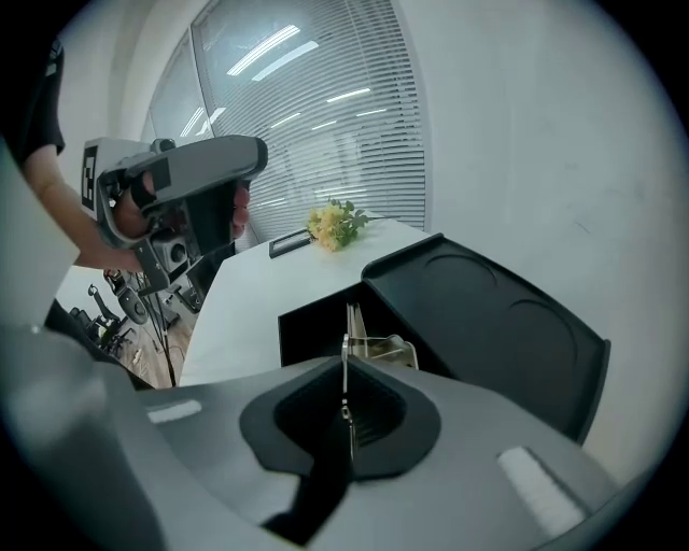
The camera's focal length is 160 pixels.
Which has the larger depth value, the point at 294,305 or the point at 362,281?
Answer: The point at 294,305.
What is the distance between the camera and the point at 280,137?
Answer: Roughly 60.4cm.
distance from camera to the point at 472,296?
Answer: Roughly 13.5cm.
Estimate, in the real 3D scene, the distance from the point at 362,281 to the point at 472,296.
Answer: Roughly 11.8cm.
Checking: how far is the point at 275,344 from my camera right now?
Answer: Roughly 22.0cm.
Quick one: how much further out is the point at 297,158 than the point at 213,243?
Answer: Roughly 52.4cm.
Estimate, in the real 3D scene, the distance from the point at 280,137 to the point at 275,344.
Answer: Roughly 86.2cm.
